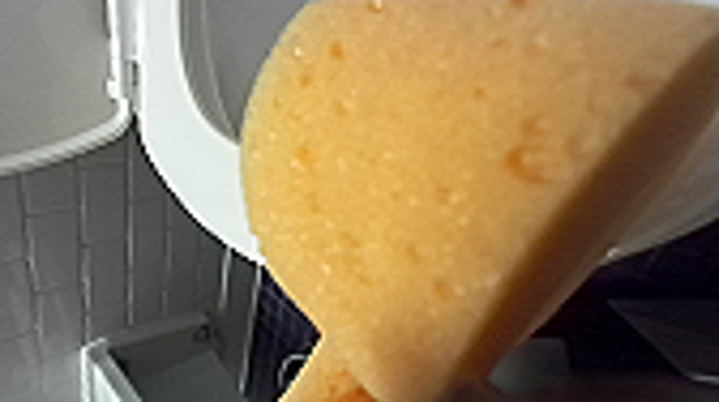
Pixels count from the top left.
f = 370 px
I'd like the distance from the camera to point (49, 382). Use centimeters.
Approximately 77.2 centimeters.
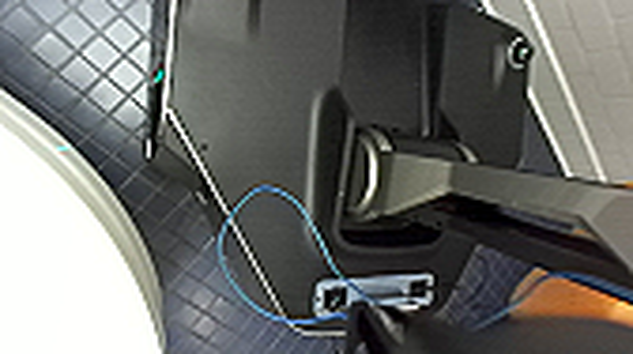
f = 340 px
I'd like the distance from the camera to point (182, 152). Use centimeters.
Approximately 39.7 centimeters.
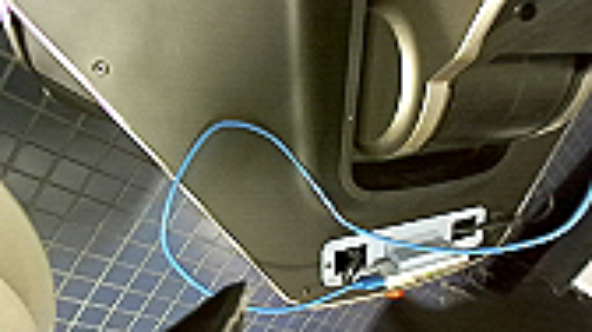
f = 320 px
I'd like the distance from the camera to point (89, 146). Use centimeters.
Approximately 51.2 centimeters.
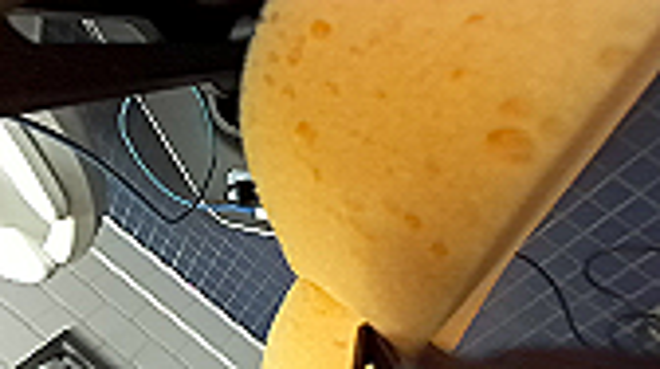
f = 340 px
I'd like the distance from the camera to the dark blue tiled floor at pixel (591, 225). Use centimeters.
Approximately 65.2 centimeters.
